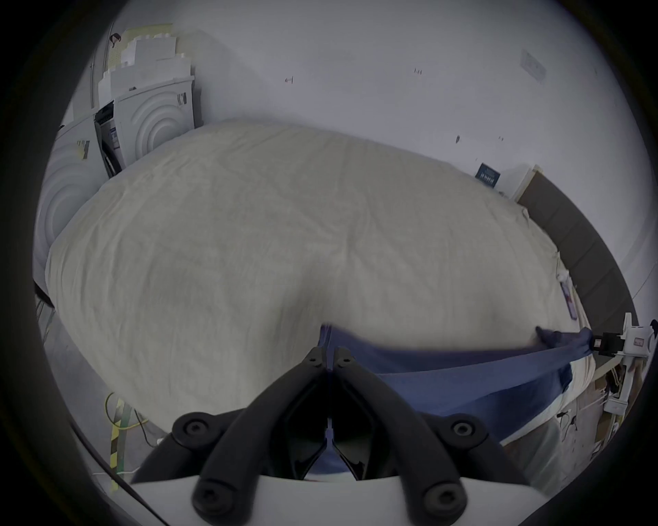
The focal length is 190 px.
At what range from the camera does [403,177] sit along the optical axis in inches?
21.65

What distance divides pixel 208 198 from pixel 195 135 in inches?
25.30

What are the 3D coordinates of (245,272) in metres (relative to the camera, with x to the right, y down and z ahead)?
(-0.113, 0.012, 0.247)

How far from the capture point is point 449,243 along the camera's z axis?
370 mm

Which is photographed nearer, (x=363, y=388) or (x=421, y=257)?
(x=363, y=388)

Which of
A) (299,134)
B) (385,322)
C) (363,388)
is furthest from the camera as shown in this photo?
(299,134)

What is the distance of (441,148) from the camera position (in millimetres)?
857

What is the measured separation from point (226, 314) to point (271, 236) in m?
0.141

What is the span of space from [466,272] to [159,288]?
527 mm

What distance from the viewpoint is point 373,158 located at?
2.024 feet

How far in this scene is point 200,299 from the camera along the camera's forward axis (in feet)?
0.689

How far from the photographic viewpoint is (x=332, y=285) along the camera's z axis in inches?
10.20

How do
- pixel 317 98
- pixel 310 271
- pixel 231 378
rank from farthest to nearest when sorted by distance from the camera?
pixel 317 98
pixel 310 271
pixel 231 378

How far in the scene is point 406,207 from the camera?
0.422m

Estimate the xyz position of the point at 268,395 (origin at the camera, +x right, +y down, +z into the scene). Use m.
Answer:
(-0.024, 0.051, 0.062)

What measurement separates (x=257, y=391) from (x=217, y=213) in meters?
0.296

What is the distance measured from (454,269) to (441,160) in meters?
0.942

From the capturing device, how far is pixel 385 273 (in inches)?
11.32

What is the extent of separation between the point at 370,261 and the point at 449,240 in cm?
22.1

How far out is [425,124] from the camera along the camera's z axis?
78.4 centimetres

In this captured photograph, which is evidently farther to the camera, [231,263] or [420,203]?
[420,203]

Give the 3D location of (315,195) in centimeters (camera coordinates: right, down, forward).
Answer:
(-3.0, -14.1, 38.5)

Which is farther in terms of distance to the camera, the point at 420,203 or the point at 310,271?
the point at 420,203
